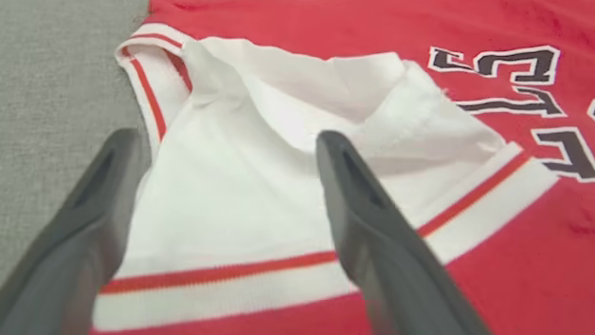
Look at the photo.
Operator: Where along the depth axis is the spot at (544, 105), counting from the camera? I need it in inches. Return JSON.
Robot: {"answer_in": 9.3}
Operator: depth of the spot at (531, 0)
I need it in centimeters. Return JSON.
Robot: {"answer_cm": 30.1}
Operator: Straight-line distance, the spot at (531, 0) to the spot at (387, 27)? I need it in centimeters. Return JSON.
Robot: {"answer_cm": 10.4}
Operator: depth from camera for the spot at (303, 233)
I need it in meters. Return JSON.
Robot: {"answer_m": 0.158}
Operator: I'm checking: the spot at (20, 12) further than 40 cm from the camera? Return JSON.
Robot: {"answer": false}
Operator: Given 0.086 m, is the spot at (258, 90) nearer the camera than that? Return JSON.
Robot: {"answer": false}
